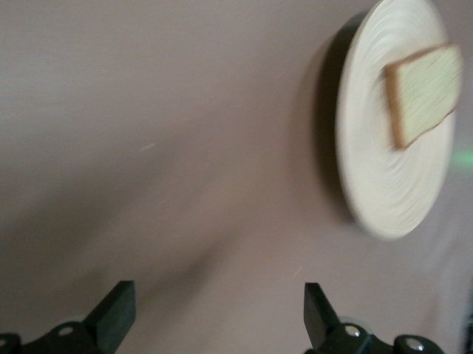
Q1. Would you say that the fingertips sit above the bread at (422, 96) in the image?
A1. No.

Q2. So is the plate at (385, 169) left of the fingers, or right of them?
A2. Right.

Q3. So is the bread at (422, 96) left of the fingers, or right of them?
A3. Right.

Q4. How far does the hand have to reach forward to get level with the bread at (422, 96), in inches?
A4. About 8.7 in.

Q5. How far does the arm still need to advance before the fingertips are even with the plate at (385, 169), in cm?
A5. About 20.3 cm.

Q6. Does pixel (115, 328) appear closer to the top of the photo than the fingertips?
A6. No.

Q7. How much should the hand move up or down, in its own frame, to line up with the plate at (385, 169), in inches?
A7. Up 2.3 in.

